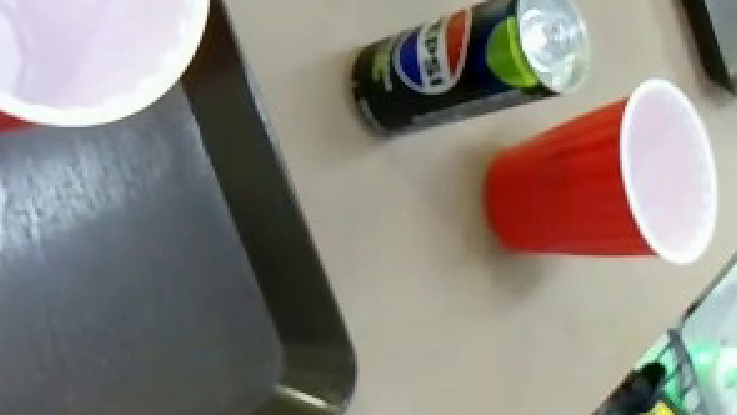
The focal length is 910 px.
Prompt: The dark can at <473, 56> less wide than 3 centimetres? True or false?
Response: False

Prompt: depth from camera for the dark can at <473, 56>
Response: Approx. 40.8 centimetres

